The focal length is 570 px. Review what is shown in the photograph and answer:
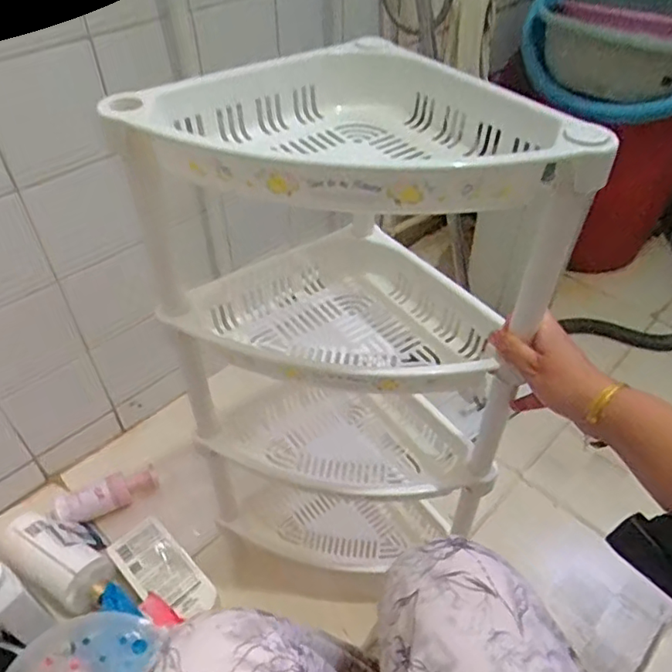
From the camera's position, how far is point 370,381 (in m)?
0.548

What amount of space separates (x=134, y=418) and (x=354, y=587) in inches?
21.51

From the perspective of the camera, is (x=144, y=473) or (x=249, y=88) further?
(x=144, y=473)

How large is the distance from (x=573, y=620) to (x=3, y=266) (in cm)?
100.7

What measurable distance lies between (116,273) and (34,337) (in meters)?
0.161

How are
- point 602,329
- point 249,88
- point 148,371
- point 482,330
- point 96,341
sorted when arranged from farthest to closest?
point 602,329
point 148,371
point 96,341
point 482,330
point 249,88

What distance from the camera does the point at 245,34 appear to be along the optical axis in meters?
0.919

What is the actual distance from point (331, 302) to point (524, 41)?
1153 millimetres

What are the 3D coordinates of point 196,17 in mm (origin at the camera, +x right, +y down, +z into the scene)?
(-204, -467, 838)

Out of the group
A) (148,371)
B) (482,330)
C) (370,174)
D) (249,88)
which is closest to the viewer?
(370,174)

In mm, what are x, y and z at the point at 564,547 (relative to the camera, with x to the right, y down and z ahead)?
(398, 369, 997)

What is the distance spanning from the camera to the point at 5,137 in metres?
0.723

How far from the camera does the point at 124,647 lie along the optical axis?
77.2 centimetres

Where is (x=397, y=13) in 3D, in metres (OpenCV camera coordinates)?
(0.121, -0.635, 1.124)

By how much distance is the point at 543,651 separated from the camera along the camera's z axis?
40.1cm

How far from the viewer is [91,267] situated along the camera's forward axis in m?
0.899

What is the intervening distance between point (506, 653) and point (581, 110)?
4.908 feet

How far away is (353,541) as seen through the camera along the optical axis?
0.922m

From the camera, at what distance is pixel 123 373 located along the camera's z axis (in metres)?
1.069

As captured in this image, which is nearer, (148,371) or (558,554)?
(558,554)

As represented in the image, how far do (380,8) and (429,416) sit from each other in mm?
840

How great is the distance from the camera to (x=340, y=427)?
2.775ft

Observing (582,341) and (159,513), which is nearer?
(159,513)
